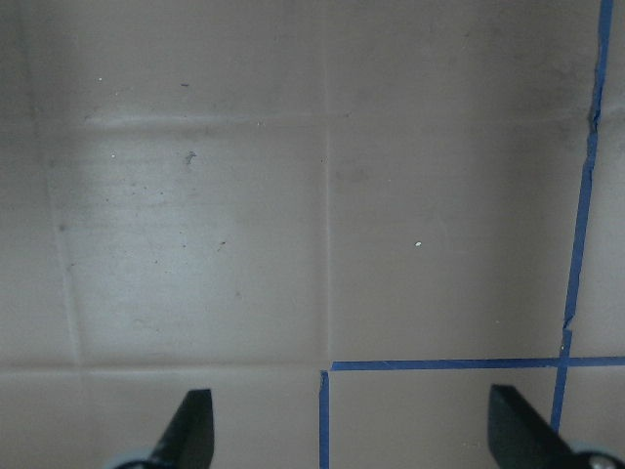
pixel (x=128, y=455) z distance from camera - 48.7 cm
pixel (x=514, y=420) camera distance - 12.6 cm
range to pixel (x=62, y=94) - 39.4 cm
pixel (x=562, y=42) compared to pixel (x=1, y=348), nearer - pixel (x=562, y=42)
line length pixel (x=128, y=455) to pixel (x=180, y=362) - 13.1 cm
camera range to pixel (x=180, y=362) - 45.8 cm
